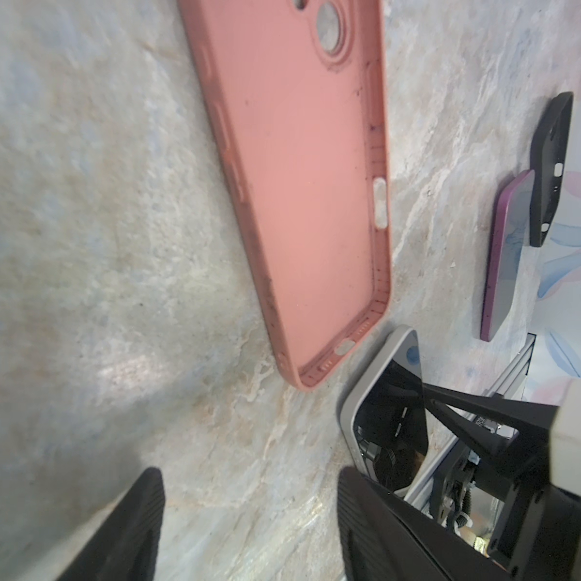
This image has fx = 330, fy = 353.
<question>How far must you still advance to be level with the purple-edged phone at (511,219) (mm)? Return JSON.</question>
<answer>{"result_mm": 213}</answer>
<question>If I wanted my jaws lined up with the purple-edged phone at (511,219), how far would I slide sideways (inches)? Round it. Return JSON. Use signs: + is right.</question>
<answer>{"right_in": 9}</answer>
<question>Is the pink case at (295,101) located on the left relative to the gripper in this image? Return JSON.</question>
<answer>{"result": false}</answer>
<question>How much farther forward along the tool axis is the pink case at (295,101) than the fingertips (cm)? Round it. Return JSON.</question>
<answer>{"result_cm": 6}</answer>
